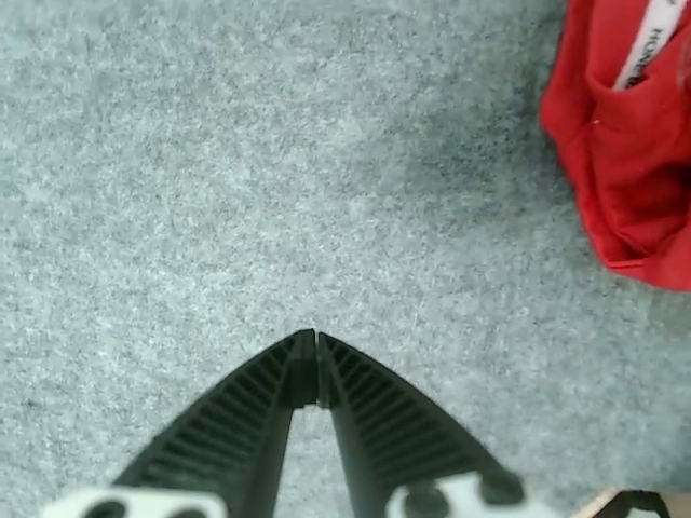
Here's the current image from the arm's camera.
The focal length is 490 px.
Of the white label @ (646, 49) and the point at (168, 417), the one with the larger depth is the point at (168, 417).
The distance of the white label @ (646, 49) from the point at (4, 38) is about 243 millimeters.
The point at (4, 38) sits 206 millimeters from the camera.
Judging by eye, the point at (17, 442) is 256 millimeters from the camera.
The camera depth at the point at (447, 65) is 176 millimeters.
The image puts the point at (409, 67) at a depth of 179 millimeters.
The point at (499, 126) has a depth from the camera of 178 millimeters.
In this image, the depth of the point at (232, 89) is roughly 193 millimeters.
